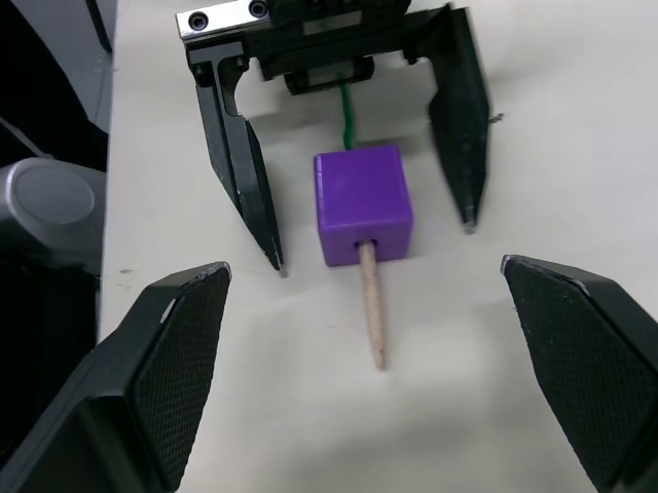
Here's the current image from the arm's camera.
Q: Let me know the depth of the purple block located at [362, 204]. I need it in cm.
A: About 12.3 cm from the camera.
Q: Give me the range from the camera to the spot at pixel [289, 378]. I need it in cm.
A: Somewhere near 12.2 cm.
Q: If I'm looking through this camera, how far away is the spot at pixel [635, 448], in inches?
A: The spot at pixel [635, 448] sits about 2.4 in away.
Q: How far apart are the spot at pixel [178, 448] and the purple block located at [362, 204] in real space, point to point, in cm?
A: Close to 8.0 cm.
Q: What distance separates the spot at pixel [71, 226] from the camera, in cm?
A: Somewhere near 32.4 cm.
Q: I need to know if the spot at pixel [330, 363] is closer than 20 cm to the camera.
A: Yep
